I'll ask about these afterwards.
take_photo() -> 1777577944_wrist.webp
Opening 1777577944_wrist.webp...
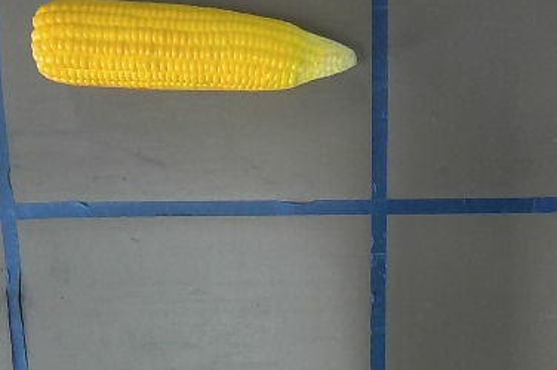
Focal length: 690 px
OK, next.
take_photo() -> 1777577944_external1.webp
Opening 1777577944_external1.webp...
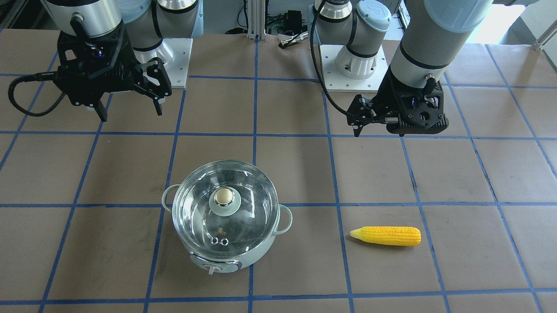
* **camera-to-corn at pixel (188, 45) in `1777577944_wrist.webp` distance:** 376 mm
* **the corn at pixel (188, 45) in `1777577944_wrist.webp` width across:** 46 mm
